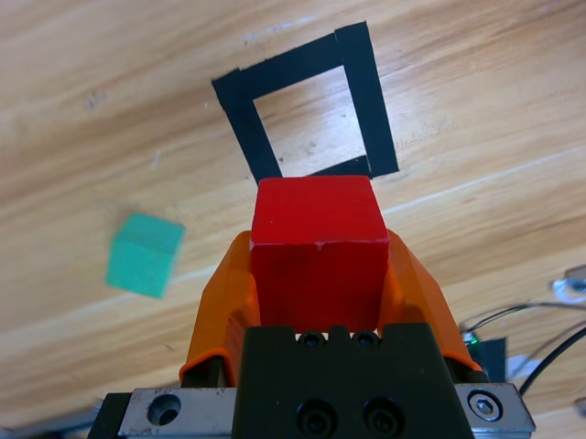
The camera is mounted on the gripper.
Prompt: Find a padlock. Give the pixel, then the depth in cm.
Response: I don't see a padlock.

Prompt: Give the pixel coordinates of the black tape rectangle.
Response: (305,102)

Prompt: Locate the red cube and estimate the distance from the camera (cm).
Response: (317,248), 10.6 cm

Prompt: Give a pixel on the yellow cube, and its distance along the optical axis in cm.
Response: I don't see a yellow cube.

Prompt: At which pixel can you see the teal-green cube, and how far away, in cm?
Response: (143,256), 24.1 cm

